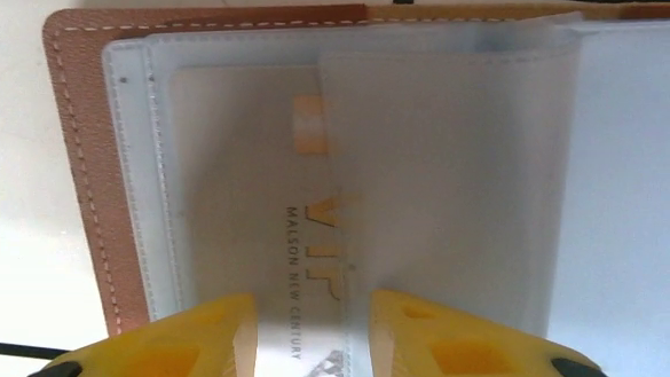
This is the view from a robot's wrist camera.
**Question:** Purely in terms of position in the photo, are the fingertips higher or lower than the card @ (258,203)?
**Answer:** lower

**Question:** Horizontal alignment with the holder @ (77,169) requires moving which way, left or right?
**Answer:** left

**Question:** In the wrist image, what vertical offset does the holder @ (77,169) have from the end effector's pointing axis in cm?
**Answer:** 2.6 up

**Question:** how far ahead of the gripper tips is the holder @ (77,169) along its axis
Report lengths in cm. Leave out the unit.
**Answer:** 1.6

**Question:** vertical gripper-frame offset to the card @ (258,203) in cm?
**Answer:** 2.3 up

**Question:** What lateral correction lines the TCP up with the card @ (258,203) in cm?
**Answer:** 1.1 left

